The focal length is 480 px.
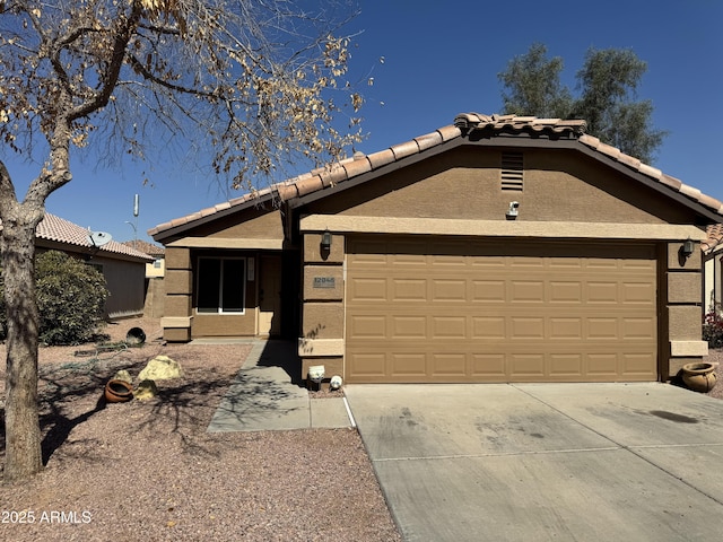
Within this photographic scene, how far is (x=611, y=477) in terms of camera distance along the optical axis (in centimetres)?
439

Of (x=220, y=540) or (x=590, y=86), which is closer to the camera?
(x=220, y=540)

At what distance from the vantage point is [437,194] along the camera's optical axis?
7.79 metres

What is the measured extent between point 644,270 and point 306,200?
5.81 m

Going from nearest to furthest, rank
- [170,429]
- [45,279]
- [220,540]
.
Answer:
[220,540], [170,429], [45,279]

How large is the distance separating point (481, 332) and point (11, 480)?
6.28m

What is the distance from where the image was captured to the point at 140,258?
72.7ft

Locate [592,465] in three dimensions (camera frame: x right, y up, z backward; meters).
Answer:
(2.21, -1.86, -4.63)

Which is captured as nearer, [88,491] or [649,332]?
[88,491]

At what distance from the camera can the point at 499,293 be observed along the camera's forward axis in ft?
26.3

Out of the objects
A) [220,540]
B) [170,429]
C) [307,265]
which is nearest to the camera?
[220,540]

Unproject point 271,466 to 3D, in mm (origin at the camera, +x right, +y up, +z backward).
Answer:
(-844, -1842, -4555)

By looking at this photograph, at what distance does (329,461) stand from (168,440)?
1827 millimetres

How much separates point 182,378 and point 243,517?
16.8ft

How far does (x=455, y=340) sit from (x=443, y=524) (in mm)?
4455

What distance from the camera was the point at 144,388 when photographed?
22.4 ft

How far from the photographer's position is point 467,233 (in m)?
7.77

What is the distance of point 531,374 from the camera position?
8.04 m

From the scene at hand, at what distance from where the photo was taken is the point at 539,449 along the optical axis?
5.02 metres

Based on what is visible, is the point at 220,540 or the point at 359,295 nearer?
the point at 220,540

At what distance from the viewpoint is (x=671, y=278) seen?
8055mm

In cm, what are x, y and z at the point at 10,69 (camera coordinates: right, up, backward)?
(-429, 247, -593)

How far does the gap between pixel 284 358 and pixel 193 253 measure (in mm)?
4474
